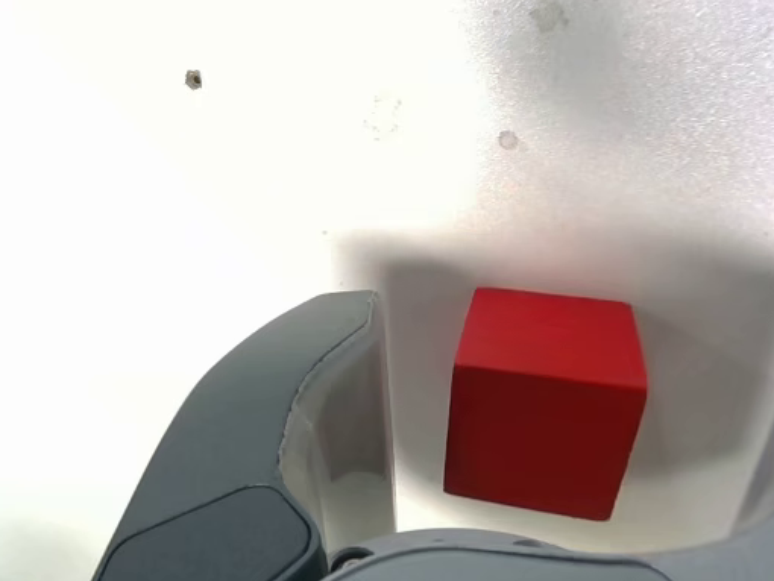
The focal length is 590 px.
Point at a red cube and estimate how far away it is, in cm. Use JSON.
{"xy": [550, 369], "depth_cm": 12.1}
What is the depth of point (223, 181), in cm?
16.3
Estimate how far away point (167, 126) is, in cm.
15.9
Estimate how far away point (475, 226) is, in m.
0.151
